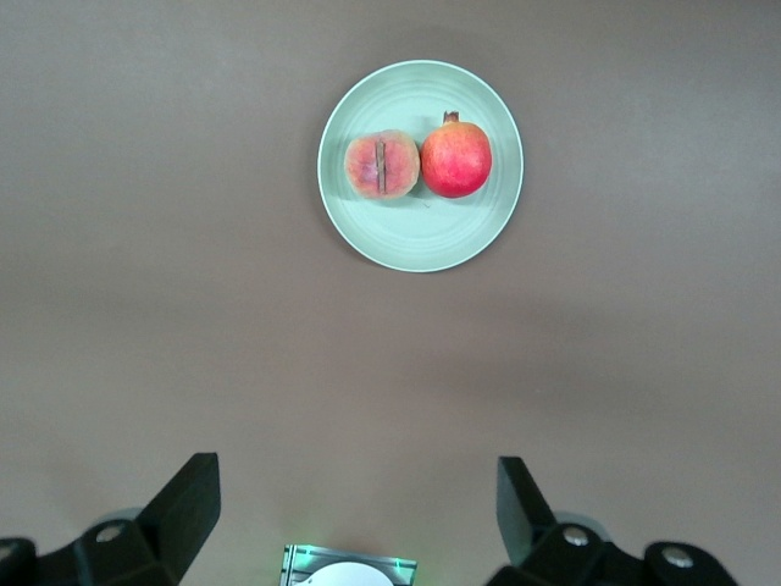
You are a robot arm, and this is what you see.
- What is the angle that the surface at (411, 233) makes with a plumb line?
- 83 deg.
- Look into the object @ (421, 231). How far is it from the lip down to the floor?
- 1.8 cm.
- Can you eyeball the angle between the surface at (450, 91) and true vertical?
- 72 deg.
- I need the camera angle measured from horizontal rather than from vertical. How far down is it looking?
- 75 deg.
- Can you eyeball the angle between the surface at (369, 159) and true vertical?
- 77 deg.
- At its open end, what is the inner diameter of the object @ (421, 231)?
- 21.4 cm.
